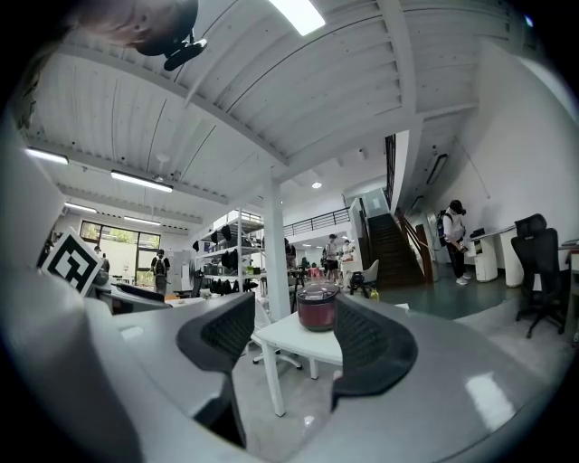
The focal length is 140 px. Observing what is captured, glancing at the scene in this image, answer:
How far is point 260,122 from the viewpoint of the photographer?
57.59 inches

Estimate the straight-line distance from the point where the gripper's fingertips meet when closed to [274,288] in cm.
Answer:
194.1

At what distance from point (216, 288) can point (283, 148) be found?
2460mm

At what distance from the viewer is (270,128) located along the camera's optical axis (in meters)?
1.578

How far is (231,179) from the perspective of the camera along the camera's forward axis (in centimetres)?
255.6

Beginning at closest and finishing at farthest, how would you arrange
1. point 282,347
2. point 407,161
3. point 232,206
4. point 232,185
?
point 282,347 < point 407,161 < point 232,185 < point 232,206

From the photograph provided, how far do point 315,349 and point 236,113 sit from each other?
221.6 centimetres

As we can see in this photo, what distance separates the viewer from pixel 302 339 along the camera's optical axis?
555 mm

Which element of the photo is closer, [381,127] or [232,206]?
[381,127]

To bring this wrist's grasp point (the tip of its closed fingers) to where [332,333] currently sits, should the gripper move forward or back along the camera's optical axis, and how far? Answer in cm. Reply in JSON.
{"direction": "forward", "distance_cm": 46.7}

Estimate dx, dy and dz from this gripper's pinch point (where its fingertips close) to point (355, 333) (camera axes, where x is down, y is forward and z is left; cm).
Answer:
(1.2, -3.9, -4.5)

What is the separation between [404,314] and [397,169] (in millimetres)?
3802

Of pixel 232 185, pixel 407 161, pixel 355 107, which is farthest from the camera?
pixel 232 185

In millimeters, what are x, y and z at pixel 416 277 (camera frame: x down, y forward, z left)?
(1140, 2408, -2854)

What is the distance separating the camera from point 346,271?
11.043ft

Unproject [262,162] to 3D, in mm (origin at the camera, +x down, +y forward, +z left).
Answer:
(-1156, 2214, 539)

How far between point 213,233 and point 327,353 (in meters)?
2.373

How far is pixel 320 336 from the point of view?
55.6 centimetres

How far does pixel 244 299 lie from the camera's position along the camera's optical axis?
0.263 feet

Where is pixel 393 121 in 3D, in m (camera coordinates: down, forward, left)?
(-1.345, 1.208, -1.265)

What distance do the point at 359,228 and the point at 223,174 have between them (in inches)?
137.48

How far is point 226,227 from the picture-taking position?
1965mm

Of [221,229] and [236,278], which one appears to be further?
[221,229]

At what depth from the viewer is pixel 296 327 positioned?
0.694m

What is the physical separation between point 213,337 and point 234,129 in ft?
6.250

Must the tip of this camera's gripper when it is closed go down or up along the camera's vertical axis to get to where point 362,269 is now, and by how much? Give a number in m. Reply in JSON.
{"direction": "down", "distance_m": 0.890}

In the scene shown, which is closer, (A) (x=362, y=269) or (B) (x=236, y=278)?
(B) (x=236, y=278)
